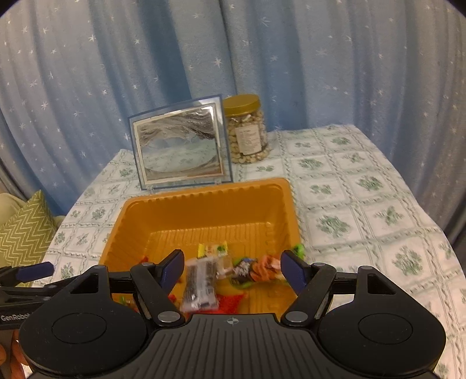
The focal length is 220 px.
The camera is 25.8 cm above the work surface.
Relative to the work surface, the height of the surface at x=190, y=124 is 12.1 cm.
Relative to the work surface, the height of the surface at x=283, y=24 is 29.8 cm.
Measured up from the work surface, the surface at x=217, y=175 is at 2.1 cm.
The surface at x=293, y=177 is 0.0 cm above the work surface.
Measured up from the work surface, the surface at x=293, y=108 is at 3.7 cm.
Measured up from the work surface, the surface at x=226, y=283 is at 0.0 cm.
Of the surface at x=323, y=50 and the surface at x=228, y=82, the surface at x=323, y=50 is higher.
